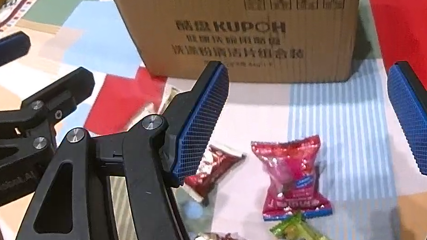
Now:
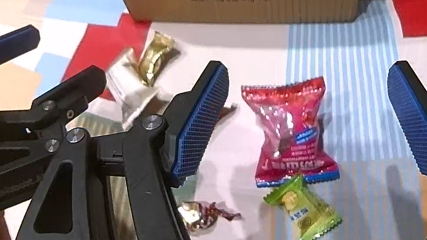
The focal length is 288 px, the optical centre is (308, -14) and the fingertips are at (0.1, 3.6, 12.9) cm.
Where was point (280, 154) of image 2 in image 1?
[283, 195]
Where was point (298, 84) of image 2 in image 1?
[298, 141]
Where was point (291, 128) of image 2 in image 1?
[292, 175]
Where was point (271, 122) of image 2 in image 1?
[276, 169]
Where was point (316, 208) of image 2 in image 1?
[312, 237]
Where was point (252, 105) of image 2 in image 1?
[260, 157]
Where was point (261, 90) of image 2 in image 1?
[267, 145]
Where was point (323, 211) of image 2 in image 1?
out of view
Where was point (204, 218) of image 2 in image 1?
out of view
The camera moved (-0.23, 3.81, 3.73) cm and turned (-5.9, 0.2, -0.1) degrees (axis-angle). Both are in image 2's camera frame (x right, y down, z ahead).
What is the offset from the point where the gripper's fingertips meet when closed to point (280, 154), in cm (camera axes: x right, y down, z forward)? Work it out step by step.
Match in image 1: (283, 195)
Lens distortion: too large to triangulate
Estimated depth ≈ 16.2 cm
Right of the camera ≈ -1.8 cm
Down from the camera ≈ 10.8 cm
From the fingertips = (right, down, depth) − fingertips = (-1.8, 10.8, 16.2) − (0.1, 3.6, 12.9) = (-1.9, 7.2, 3.3) cm
Between the fingers? no
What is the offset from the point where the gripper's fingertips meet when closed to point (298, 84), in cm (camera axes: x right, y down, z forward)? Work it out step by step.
Match in image 1: (298, 141)
Lens distortion: too large to triangulate
Estimated depth ≈ 18.3 cm
Right of the camera ≈ -0.6 cm
Down from the camera ≈ 6.5 cm
From the fingertips = (right, down, depth) − fingertips = (-0.6, 6.5, 18.3) − (0.1, 3.6, 12.9) = (-0.7, 2.9, 5.4) cm
Between the fingers? no
